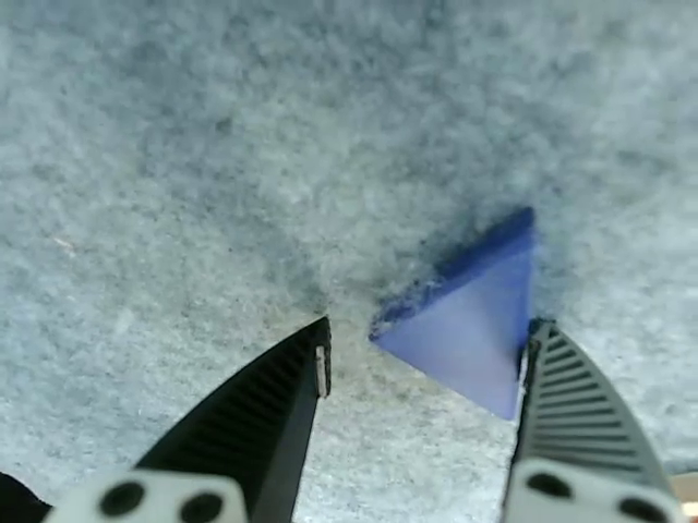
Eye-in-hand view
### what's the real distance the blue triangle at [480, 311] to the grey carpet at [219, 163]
roughly 6.1 centimetres

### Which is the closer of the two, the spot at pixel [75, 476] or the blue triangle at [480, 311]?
The blue triangle at [480, 311].

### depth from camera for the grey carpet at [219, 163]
9.3 centimetres, roughly.

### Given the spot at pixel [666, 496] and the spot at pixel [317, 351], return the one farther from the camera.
It would be the spot at pixel [317, 351].

